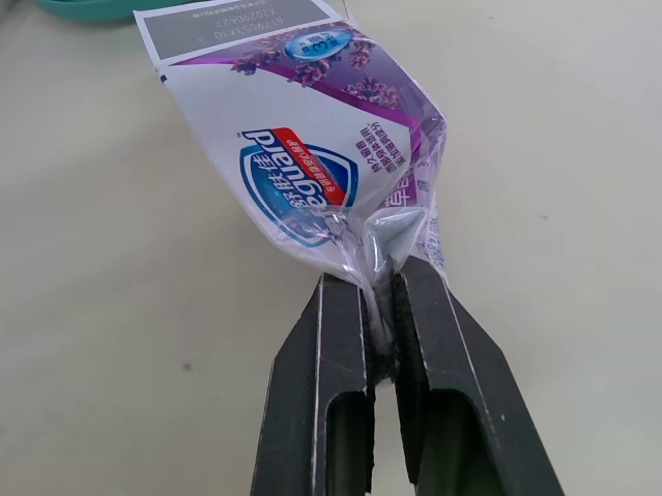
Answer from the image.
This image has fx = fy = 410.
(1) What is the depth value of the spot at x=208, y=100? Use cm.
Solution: ~11.4 cm
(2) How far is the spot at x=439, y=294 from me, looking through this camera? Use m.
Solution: ~0.073 m
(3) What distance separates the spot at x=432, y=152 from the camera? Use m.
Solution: ~0.112 m
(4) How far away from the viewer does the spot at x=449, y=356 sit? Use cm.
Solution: ~6.2 cm
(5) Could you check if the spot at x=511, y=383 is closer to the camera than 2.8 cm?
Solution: no
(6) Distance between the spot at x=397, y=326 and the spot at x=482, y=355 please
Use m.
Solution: ~0.016 m
